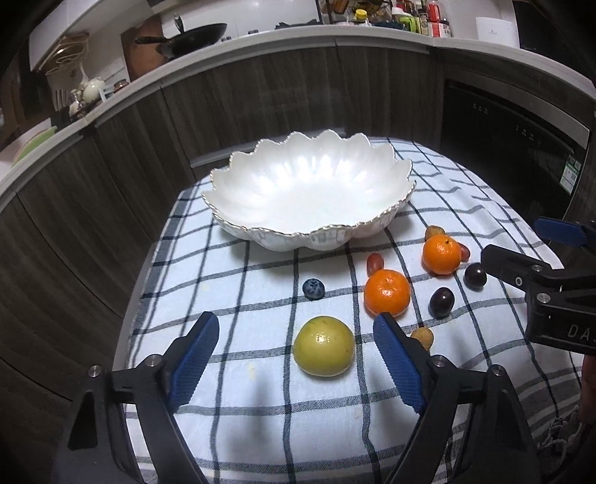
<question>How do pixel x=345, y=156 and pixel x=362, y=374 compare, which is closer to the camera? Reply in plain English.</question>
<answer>That would be pixel x=362, y=374.</answer>
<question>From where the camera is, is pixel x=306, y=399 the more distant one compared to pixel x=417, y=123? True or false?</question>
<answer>false</answer>
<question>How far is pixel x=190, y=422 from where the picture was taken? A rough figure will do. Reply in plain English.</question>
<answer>Depth: 149 millimetres.</answer>
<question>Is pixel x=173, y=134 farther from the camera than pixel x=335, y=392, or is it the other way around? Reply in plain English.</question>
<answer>That would be pixel x=173, y=134.</answer>
